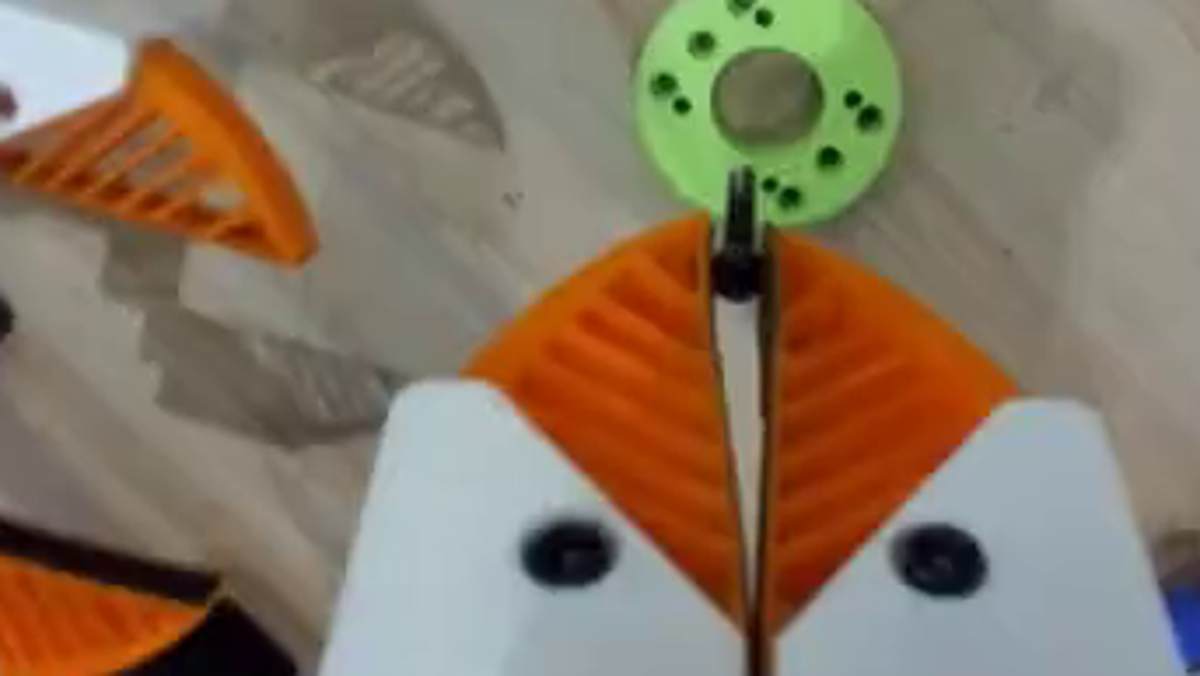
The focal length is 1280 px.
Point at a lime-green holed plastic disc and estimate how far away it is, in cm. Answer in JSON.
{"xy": [764, 92], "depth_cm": 43.9}
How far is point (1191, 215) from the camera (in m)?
0.443
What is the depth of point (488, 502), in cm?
12.5
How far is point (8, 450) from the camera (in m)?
0.491
